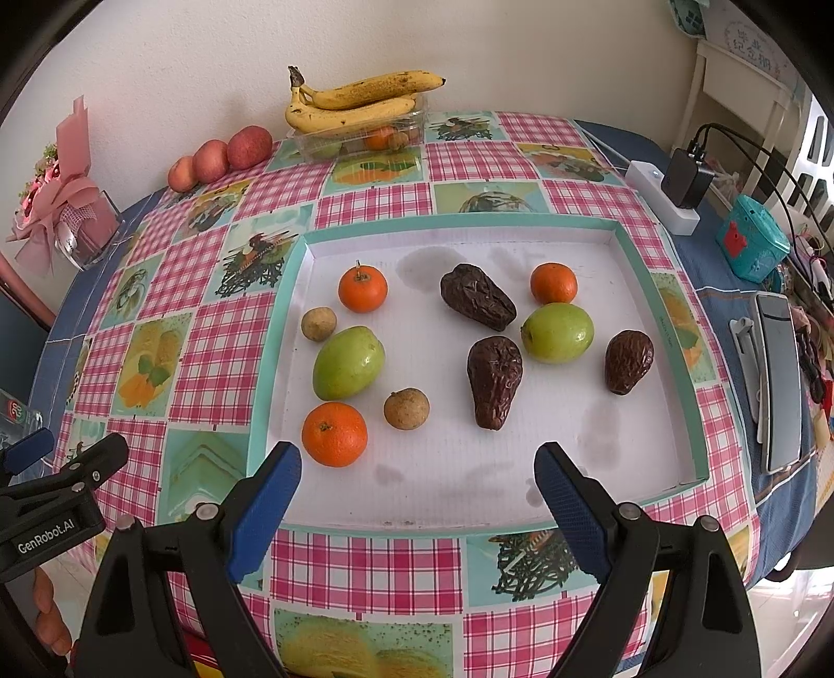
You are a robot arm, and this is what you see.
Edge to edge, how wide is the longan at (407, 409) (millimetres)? Roughly 28 millimetres.
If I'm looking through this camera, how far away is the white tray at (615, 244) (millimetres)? Roughly 241 millimetres.
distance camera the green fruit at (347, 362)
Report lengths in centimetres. Roughly 19 centimetres.
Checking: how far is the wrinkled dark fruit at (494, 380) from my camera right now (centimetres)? Roughly 18 centimetres.
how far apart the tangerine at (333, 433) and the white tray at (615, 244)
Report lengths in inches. Roughly 11 inches.
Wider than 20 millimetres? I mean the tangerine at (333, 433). Yes.
